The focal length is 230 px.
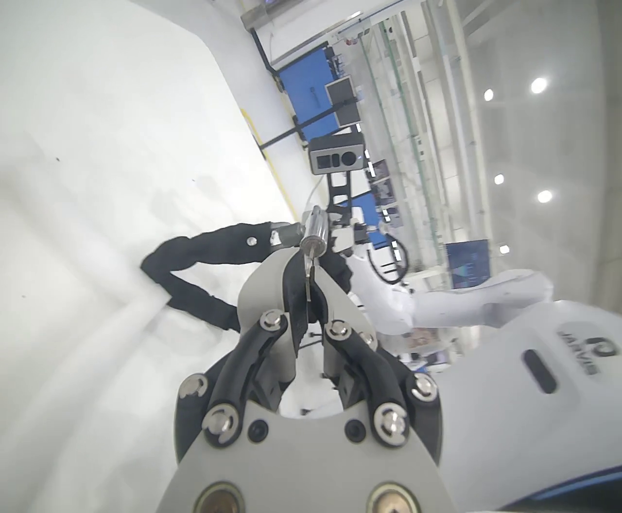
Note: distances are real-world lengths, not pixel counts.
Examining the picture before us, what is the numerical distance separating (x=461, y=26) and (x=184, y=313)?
541.3 centimetres

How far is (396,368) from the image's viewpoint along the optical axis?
0.079 metres

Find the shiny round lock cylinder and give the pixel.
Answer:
[315, 231]

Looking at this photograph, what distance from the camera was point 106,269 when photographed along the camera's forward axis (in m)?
0.180

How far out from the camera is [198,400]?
6.9 centimetres

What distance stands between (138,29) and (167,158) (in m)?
0.238

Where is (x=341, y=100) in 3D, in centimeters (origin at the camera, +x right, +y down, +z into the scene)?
(35.1, -164.1, 224.1)

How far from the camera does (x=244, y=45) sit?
3.139 meters

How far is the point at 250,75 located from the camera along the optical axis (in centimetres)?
301.7

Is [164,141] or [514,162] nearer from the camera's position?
[164,141]

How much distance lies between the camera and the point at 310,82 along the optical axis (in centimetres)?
362.4

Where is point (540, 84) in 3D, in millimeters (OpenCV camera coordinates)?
(3250, -2528, 2839)

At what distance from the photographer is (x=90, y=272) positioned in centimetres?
18.2

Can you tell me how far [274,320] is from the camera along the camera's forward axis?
0.091 metres

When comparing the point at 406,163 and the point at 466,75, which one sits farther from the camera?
the point at 406,163

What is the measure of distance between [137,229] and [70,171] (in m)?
0.076

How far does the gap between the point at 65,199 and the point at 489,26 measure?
5.463 m

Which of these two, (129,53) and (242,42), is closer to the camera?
(129,53)
